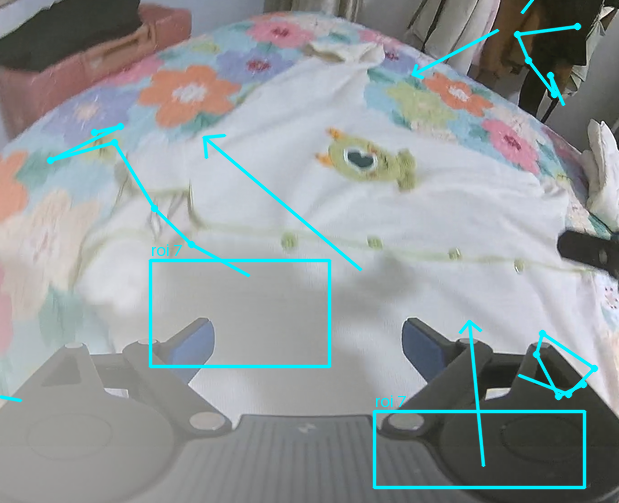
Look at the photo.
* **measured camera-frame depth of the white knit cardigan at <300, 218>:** 368 mm
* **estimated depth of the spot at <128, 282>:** 284 mm
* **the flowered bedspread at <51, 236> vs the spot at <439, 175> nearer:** the flowered bedspread at <51, 236>
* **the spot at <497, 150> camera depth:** 572 mm
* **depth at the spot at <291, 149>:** 430 mm
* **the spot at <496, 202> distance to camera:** 457 mm
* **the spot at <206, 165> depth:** 368 mm
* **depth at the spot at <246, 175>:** 386 mm
